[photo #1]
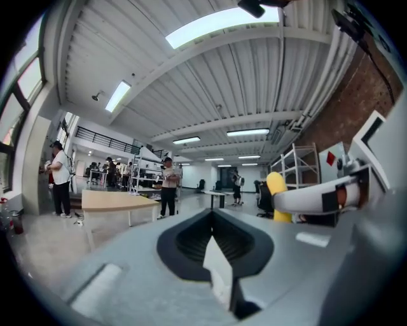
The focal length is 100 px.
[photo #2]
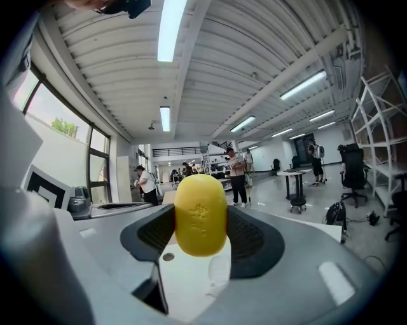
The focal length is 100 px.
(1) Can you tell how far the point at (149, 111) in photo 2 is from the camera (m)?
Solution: 2.05 meters
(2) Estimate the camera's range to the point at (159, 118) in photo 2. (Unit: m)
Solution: 2.44 meters
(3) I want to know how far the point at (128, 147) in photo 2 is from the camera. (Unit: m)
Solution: 3.10 meters
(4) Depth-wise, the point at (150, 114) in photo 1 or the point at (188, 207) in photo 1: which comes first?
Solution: the point at (150, 114) in photo 1
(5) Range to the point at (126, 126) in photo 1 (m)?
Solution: 2.63 meters
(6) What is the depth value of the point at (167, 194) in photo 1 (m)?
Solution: 2.07 meters
